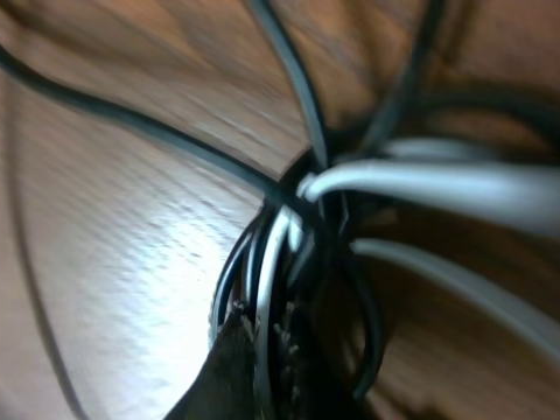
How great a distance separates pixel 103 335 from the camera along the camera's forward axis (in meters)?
0.12

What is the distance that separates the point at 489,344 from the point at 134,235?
0.336 ft

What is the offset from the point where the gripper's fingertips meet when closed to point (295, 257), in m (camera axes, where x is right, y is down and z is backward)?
(0.009, -0.023, -0.001)

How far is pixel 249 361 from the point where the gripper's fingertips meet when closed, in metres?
0.02

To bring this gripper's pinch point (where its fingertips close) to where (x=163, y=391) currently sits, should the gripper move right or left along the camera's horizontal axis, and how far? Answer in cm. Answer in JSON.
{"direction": "left", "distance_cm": 3.3}

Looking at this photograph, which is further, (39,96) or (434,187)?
(39,96)

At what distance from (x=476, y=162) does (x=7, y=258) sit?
14.8 centimetres

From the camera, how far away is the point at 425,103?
0.09 metres

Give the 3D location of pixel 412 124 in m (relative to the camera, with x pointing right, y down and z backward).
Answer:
(0.032, -0.021, -0.093)

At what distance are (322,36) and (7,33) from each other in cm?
9.7

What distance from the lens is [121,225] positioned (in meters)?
0.12

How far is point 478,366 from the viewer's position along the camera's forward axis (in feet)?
0.33

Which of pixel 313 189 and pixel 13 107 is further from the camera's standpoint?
pixel 13 107

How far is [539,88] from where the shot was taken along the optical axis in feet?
0.28

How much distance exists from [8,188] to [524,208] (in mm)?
151

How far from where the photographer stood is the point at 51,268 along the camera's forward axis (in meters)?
0.12

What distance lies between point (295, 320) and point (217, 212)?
38mm

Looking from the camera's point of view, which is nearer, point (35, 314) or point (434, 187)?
point (434, 187)

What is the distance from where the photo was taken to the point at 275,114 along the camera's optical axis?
9.9 centimetres

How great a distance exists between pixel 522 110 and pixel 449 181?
0.072 ft

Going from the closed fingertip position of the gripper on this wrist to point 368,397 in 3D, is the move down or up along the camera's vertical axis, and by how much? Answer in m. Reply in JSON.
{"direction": "down", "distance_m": 0.018}

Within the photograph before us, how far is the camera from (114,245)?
0.12 m

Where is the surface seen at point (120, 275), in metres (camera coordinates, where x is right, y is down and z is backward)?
(-0.051, 0.021, -0.118)

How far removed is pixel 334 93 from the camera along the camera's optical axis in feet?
0.31

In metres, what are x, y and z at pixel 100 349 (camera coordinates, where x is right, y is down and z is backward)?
(-0.061, 0.047, -0.125)
